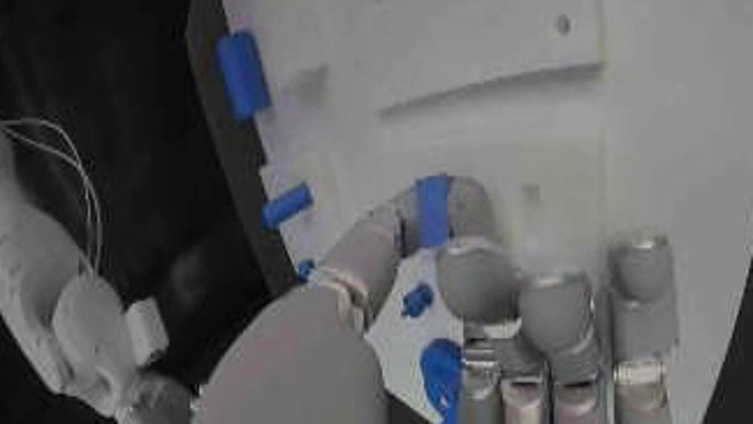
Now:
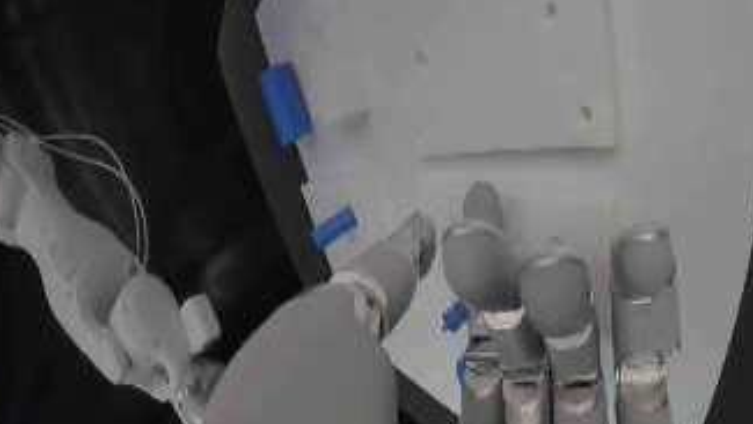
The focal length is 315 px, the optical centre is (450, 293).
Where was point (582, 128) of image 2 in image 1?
[559, 44]
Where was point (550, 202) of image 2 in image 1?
[523, 140]
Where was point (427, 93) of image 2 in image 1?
[384, 33]
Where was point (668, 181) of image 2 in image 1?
[663, 106]
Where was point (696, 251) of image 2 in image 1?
[699, 191]
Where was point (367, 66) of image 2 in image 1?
[324, 19]
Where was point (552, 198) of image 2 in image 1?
[526, 135]
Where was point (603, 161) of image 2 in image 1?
[585, 88]
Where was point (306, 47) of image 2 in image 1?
[266, 9]
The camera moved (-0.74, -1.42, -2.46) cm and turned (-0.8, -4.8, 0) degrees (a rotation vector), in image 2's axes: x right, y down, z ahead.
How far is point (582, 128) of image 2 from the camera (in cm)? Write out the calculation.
Same point in image 1: (559, 44)
Lens distortion: too large to triangulate
Estimated depth: about 10.1 cm
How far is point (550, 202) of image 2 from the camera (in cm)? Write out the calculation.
Same point in image 1: (523, 140)
Lens distortion: too large to triangulate
Estimated depth: about 12.6 cm
